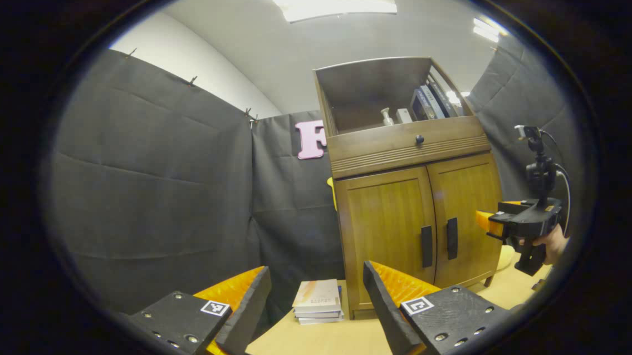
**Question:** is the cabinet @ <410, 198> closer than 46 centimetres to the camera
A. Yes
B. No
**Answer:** A

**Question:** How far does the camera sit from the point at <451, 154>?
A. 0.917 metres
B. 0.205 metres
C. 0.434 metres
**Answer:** B

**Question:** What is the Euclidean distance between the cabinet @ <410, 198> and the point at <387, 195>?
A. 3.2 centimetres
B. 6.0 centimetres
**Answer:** A

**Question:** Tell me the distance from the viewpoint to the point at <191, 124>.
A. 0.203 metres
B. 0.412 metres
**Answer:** B

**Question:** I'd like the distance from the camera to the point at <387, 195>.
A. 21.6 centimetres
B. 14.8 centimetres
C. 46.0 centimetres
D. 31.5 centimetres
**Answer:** A

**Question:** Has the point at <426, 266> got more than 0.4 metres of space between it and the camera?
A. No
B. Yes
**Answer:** A

